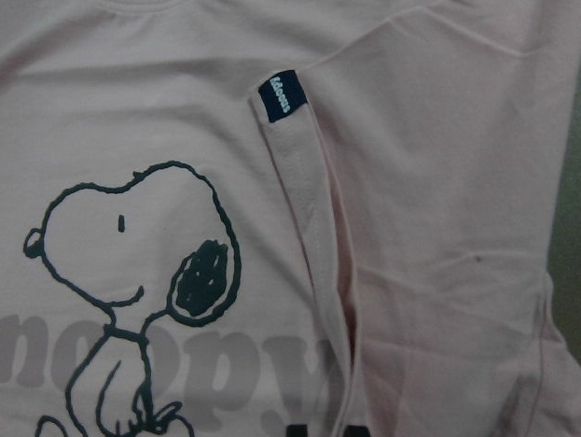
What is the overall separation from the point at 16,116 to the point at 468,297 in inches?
9.94

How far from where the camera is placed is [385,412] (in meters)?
0.177

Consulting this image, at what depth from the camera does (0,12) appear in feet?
0.837

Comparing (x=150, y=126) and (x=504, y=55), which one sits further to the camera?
(x=150, y=126)

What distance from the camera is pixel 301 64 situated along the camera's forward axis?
0.205m

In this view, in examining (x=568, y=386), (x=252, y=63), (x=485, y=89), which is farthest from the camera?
(x=252, y=63)

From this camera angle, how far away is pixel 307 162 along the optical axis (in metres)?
0.197

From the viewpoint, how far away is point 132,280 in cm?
21.1

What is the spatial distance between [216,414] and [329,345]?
60 mm

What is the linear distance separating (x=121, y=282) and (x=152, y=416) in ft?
0.211

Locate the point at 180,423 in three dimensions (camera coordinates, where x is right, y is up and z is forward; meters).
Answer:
(-0.050, -0.093, 0.195)

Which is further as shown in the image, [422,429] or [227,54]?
[227,54]

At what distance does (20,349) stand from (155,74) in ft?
0.517

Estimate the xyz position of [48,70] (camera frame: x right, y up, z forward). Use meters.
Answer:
(-0.135, 0.083, 0.241)

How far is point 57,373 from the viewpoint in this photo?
0.699ft

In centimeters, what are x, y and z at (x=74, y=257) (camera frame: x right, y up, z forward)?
(-11.1, -2.0, 22.0)

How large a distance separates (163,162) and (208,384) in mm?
109

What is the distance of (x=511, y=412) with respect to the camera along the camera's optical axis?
166mm

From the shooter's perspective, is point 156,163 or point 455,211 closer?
point 455,211

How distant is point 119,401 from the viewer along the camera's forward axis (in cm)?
20.3

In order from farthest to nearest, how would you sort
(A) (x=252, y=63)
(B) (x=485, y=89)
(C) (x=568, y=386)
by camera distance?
(A) (x=252, y=63)
(B) (x=485, y=89)
(C) (x=568, y=386)

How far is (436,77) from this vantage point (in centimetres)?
18.9

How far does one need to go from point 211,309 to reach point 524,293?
133mm
